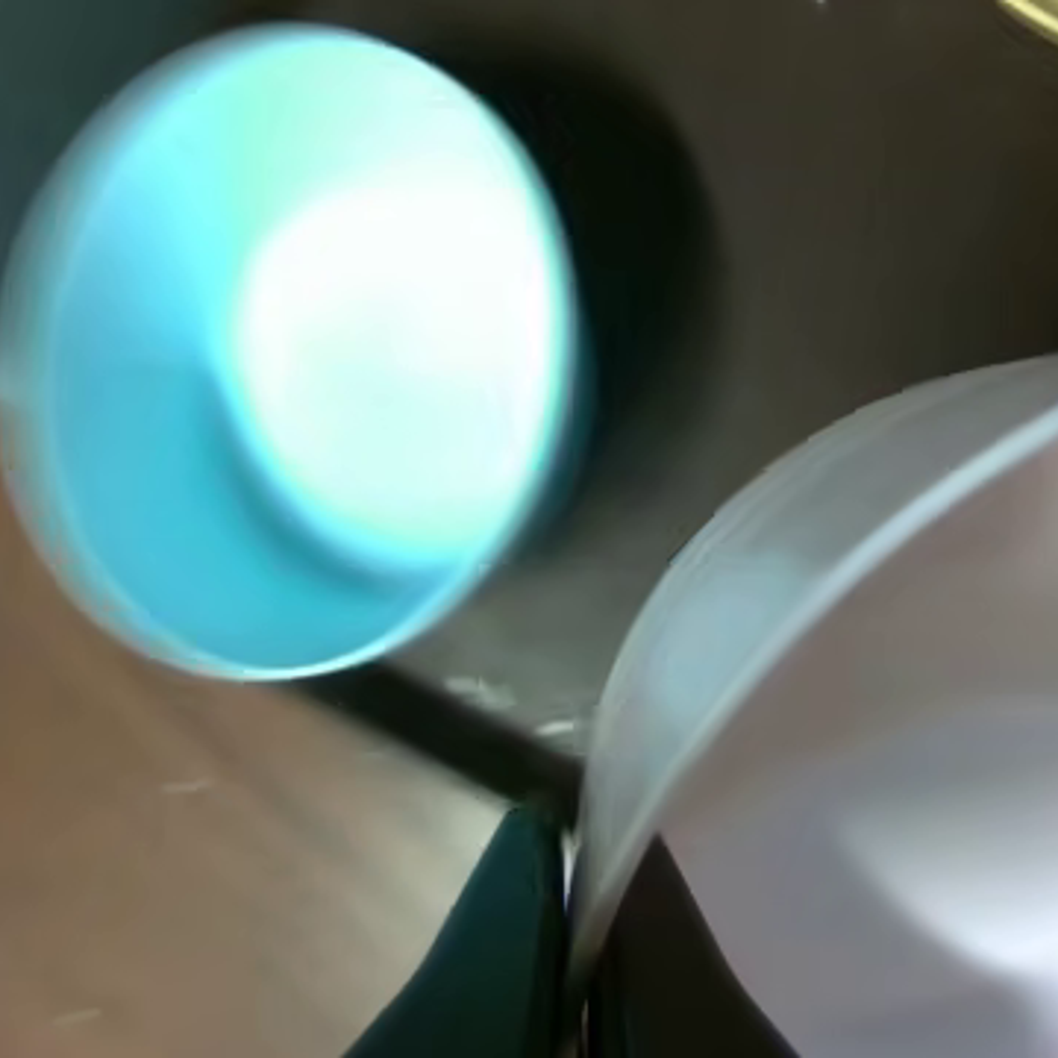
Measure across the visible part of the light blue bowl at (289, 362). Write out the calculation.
True size ≈ 12.0 cm
Opposite edges: (97, 614), (472, 99)
Size in pixels = sqrt((472 - 97)^2 + (614 - 99)^2) = 637 px
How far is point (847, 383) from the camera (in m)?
0.185
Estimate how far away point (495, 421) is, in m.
0.205
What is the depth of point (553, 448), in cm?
17.1
